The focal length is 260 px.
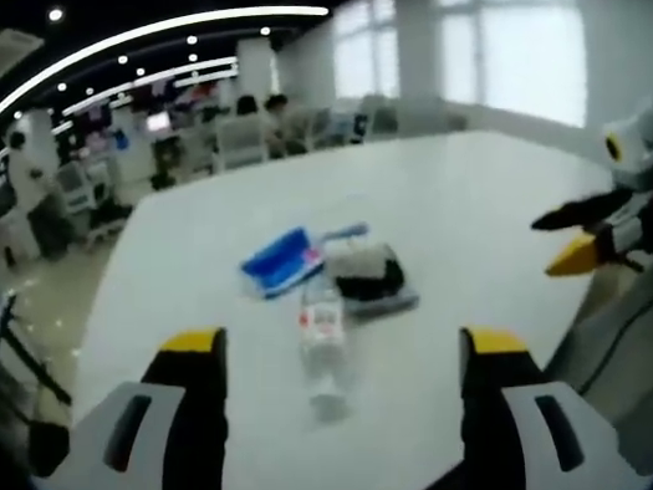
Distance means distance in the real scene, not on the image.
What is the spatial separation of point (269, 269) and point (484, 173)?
0.83 metres

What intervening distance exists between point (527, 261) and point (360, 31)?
165.00 inches

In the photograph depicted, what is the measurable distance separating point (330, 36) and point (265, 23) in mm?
1465

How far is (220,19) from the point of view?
326.9 centimetres

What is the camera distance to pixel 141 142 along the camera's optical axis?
3.67 meters

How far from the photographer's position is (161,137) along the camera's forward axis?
2.48 metres

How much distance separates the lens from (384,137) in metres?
2.33

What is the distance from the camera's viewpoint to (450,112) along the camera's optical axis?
7.843 feet

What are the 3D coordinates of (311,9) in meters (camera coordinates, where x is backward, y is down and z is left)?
(-3.042, -3.810, 0.322)

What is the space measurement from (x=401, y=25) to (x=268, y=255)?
3517 mm

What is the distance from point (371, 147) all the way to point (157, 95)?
2721 millimetres

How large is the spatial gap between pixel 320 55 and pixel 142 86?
11.332 feet

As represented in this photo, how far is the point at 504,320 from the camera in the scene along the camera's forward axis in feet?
0.98

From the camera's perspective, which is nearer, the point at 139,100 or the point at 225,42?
the point at 139,100

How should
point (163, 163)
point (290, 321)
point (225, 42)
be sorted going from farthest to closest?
point (225, 42) > point (163, 163) > point (290, 321)

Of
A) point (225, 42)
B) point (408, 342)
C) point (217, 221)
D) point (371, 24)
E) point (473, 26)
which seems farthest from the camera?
point (225, 42)

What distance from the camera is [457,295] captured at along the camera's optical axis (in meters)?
0.36

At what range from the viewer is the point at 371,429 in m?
0.22

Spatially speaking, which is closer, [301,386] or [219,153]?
[301,386]

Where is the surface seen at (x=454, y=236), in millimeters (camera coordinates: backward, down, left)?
(-496, -13, -260)

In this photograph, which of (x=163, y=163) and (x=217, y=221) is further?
(x=163, y=163)

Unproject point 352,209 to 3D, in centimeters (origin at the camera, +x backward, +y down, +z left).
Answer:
(-64.5, -8.7, -6.4)

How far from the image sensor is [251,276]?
411 millimetres
